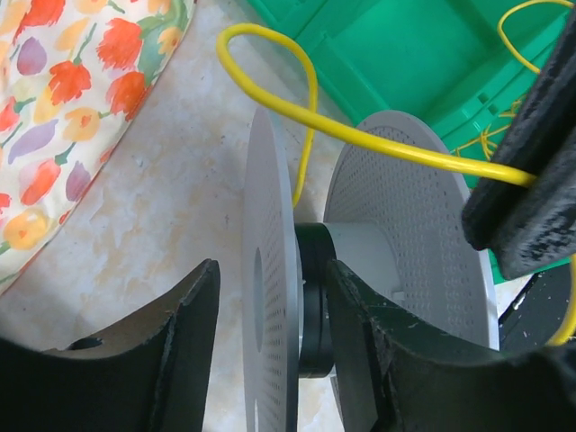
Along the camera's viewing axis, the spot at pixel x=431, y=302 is 151 mm out.
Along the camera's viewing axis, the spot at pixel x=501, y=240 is 80 mm out.
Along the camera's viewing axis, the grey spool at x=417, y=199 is 161 mm out.
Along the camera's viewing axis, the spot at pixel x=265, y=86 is 313 mm out.
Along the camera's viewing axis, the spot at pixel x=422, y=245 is 158 mm out.
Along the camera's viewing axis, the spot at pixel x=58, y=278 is 280 mm out.
